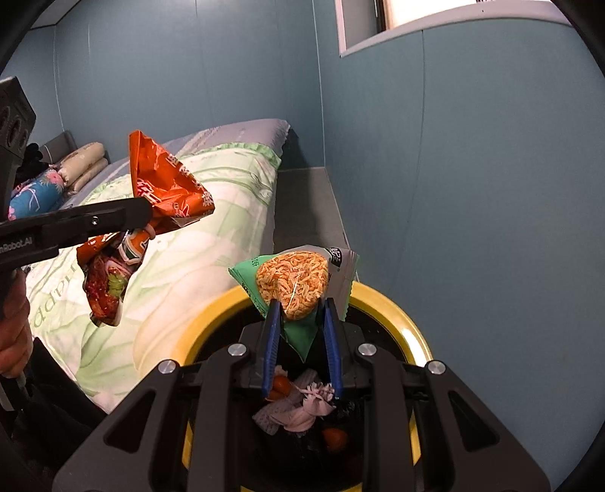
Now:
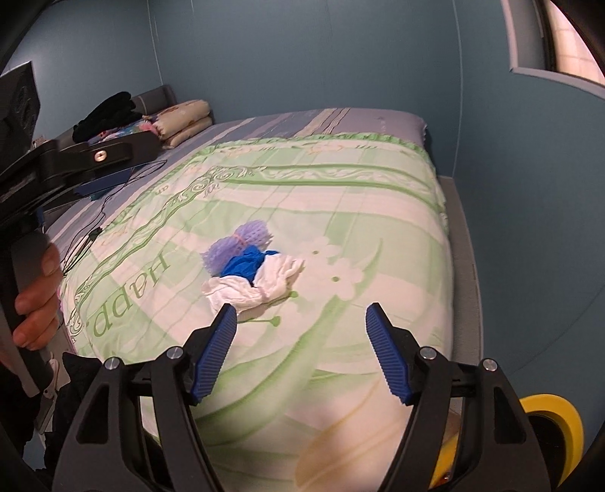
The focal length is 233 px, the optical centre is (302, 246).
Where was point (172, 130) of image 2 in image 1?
[74, 175]
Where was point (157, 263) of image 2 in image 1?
[69, 271]
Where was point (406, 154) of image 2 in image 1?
[239, 154]
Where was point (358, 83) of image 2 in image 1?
[226, 102]
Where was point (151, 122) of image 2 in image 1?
[57, 170]
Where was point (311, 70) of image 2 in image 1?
[186, 99]
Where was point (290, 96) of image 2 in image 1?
[170, 126]
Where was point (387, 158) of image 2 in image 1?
[220, 160]
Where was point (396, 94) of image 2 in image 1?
[260, 104]
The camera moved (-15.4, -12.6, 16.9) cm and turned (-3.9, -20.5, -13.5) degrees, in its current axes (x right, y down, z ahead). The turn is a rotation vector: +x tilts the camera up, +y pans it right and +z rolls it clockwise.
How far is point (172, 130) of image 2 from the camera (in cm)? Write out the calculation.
In image 1: (74, 175)
Lens distortion: too large to triangulate
Depth by eye: about 138.3 cm
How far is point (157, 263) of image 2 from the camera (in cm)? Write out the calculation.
In image 1: (69, 271)
Lens distortion: too large to triangulate
Depth by eye: about 39.5 cm
